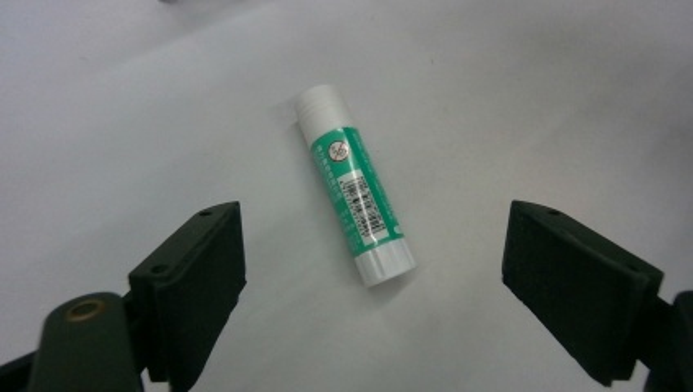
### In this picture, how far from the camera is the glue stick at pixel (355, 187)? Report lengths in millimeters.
154 millimeters.

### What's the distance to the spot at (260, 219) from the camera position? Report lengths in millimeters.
165 millimeters.

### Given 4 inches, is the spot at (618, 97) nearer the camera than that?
No.

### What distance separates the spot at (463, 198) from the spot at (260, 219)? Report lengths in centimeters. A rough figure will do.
11 centimeters.

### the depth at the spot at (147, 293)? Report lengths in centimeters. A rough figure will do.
6 centimeters.

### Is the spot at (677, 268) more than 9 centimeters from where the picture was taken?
Yes.

